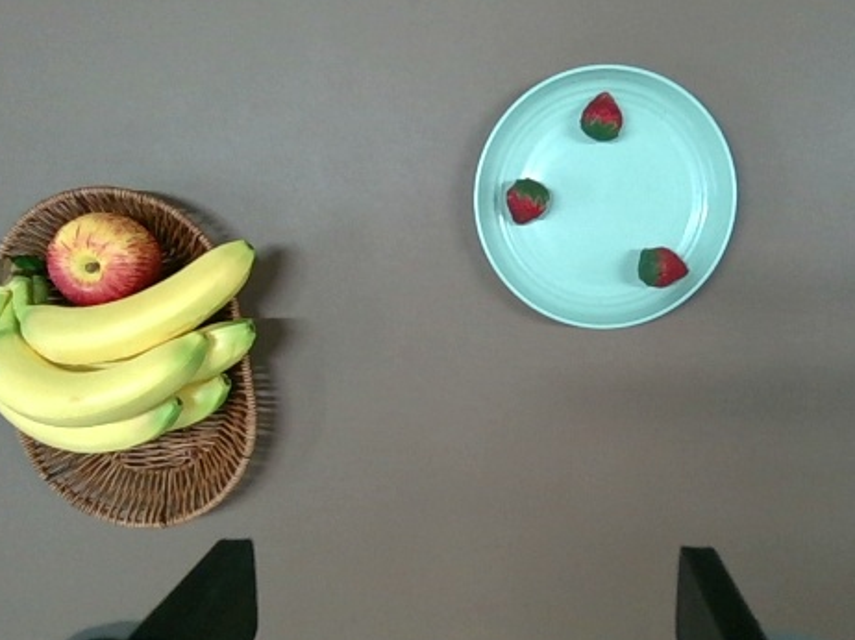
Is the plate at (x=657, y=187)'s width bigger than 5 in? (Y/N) Y.
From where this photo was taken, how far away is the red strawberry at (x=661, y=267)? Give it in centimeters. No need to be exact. 55 cm.
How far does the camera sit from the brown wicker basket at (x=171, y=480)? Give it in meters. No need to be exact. 0.61 m.
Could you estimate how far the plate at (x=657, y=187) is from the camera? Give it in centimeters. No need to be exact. 56 cm.
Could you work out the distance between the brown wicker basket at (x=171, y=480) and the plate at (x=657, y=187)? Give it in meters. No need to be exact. 0.47 m.
